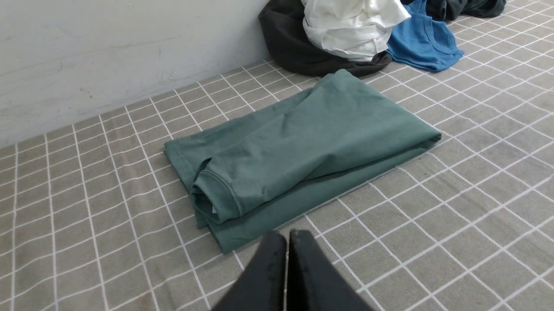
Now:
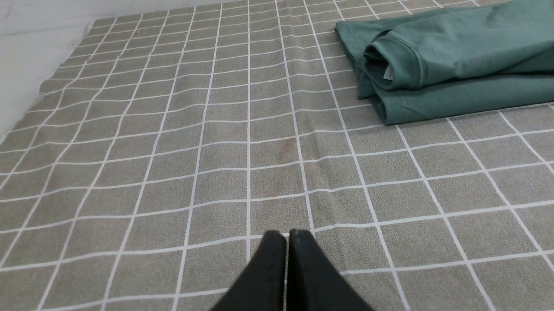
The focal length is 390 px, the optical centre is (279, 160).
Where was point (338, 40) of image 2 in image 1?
[169, 163]
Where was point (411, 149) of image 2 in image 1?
hidden
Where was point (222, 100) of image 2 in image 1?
[70, 265]
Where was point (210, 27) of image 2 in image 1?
[39, 169]
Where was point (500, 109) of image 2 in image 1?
[305, 212]
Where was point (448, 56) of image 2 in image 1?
[257, 183]
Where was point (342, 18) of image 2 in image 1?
[169, 133]
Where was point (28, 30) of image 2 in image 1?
out of view
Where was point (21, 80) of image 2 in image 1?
out of view
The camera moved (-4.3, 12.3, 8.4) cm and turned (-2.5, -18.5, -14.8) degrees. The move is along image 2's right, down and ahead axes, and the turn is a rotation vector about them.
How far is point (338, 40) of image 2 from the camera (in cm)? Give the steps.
Same point in image 1: (169, 163)
Lens distortion: small
Without the rotation = (169, 163) rotated by (2.5, 18.5, 14.8) degrees = (301, 135)
Disparity in y = 135 - 40 = 95 px
Pixels from centre = 135 - 160 = -25 px
Depth = (focal length × move down - pixels from centre × move ahead) / disparity = (390 × 12.3 - (-25) × 8.4) / 95 = (4797 - (-210)) / 95 = 5007 / 95 = 52.7 cm
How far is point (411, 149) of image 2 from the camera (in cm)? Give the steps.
Same point in image 1: hidden, so can't triangulate
Depth by eye ≈ 34.8 cm
